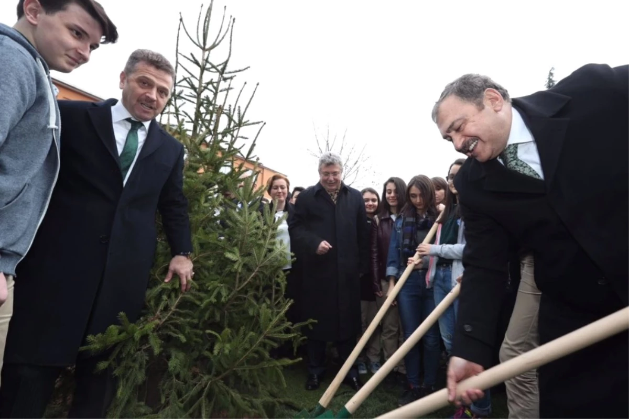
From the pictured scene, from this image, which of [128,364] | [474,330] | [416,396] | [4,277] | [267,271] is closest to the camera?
[4,277]

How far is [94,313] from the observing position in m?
2.01

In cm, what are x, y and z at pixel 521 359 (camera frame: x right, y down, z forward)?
(84, 61, 158)

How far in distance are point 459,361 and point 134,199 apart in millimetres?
1852

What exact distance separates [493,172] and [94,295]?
2.05 metres

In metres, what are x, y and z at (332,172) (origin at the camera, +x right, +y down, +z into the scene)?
(0.21, -0.43, 4.52)

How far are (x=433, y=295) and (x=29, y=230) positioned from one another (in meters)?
3.41

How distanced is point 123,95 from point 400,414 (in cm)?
220

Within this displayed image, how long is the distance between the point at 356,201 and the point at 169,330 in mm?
2840

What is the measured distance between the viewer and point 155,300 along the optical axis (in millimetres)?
2408

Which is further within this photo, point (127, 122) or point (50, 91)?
point (127, 122)

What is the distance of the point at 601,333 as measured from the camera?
1.42 metres

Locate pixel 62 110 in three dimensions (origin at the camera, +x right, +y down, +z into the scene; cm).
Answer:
(-139, -54, 215)

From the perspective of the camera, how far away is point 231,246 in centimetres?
262

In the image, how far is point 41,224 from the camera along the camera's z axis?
1.99m

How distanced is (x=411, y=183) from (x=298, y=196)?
53.0 inches

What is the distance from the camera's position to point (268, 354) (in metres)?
2.53

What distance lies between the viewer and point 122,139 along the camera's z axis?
2.23 meters

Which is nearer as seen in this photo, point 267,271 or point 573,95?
point 573,95

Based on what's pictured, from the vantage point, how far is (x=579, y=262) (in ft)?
5.18

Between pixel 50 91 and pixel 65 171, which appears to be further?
pixel 65 171

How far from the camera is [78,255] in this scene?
1.99 m

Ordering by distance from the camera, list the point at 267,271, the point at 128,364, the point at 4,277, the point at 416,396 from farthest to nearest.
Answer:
the point at 416,396 → the point at 267,271 → the point at 128,364 → the point at 4,277
